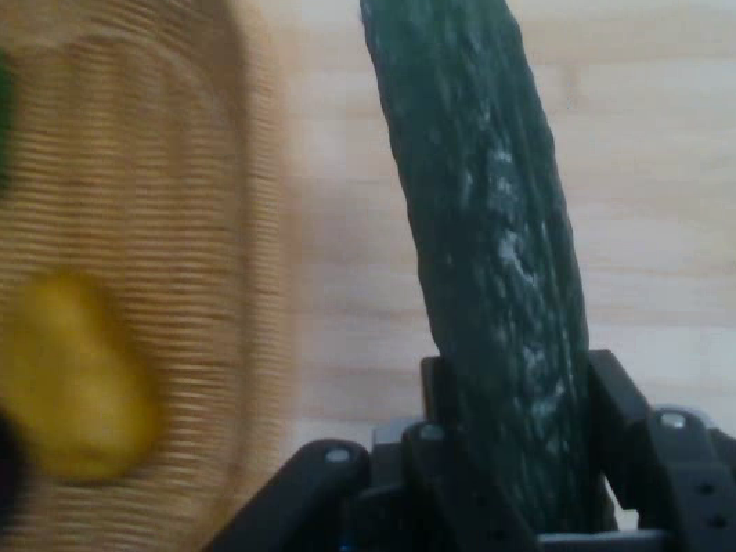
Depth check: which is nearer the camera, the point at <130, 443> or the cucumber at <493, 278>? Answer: It looks like the cucumber at <493, 278> is nearer.
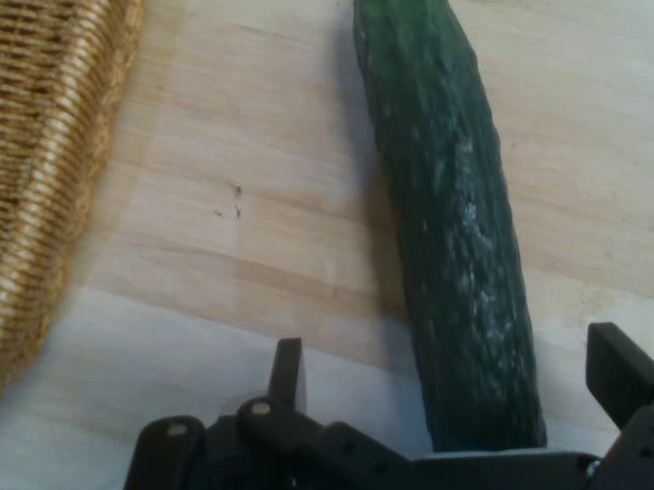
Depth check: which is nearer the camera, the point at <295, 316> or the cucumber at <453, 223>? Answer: It looks like the cucumber at <453, 223> is nearer.
